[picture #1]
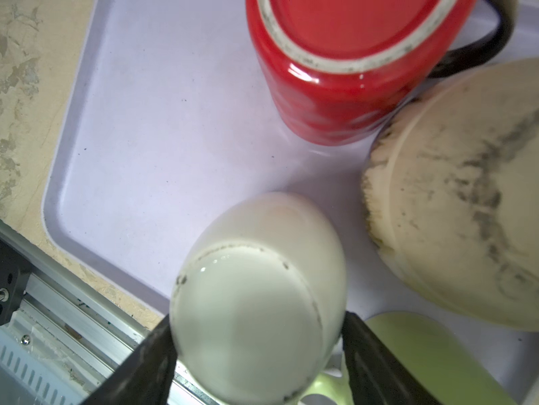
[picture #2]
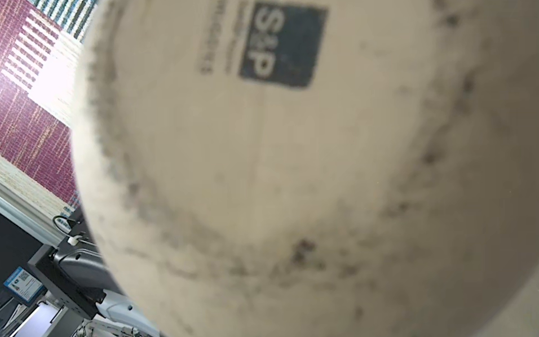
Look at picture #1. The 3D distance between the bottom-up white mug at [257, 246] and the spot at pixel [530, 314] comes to 3.4 inches.
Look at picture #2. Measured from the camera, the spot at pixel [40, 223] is 29.6 inches away.
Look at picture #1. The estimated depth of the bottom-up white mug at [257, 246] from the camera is 2.8 inches.
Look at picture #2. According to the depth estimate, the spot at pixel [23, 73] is 27.3 inches from the camera.
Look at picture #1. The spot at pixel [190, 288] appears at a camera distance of 3.0 inches.
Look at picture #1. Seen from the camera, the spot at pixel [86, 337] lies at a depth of 8.6 inches.
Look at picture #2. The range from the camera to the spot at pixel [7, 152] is 28.9 inches.
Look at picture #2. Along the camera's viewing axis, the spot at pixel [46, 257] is 17.0 inches out.
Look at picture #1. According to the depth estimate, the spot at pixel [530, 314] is 2.9 inches from the camera.
